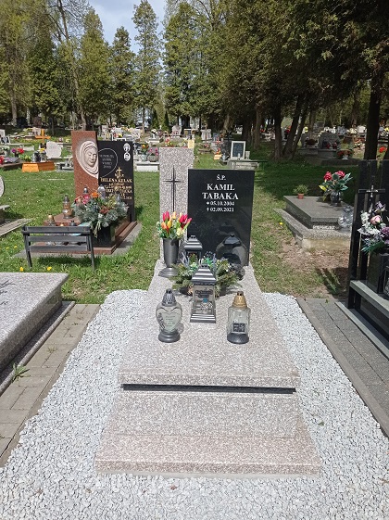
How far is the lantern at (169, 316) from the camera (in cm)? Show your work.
Opposite edges: (168, 288), (168, 343)
Physical size ≈ 29.5 cm
Size in pixels = 343 − 288 = 55 px
Focal length ≈ 420 px
Depth = focal length × physical size ÷ size in pixels = 420 × 29.5 ÷ 55 = 225.3 cm
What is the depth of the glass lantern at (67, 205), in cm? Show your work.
Opposite edges: (67, 195), (67, 218)
Physical size ≈ 31.0 cm
Size in pixels = 218 − 195 = 23 px
Depth = focal length × physical size ÷ size in pixels = 420 × 31.0 ÷ 23 = 566.1 cm
